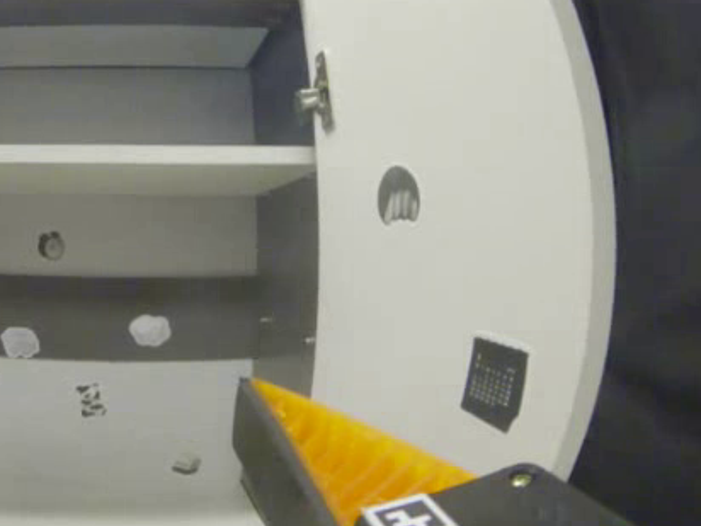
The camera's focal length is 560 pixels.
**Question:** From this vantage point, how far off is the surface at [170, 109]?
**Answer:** 623 millimetres.

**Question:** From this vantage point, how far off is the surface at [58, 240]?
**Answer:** 584 millimetres.

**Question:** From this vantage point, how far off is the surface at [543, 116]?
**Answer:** 221 millimetres.

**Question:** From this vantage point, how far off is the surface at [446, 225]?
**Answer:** 292 millimetres.

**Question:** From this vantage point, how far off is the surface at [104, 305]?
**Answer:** 617 millimetres.

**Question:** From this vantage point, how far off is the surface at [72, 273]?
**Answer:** 595 millimetres.

